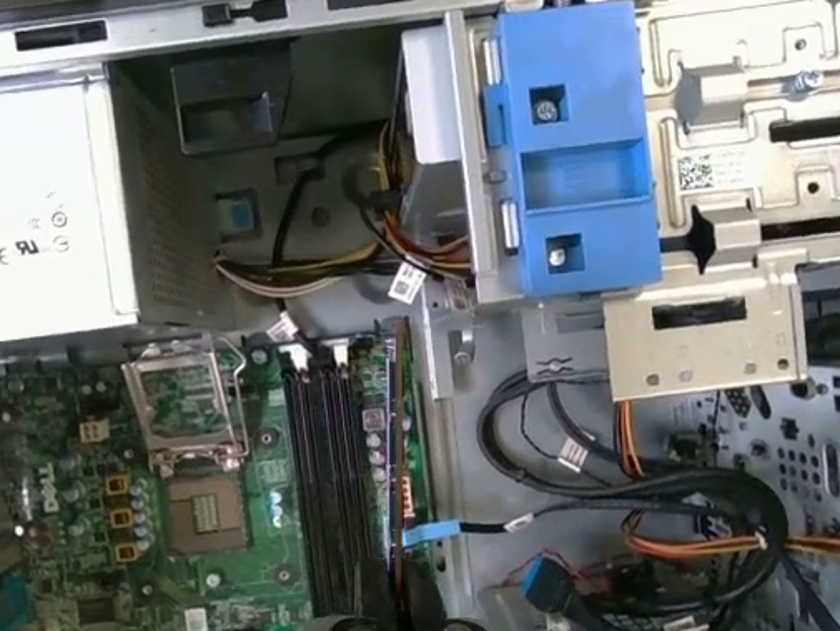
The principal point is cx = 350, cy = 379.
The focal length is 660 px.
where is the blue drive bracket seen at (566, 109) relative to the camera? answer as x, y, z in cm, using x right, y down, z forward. 6.3, -7.9, 19.1
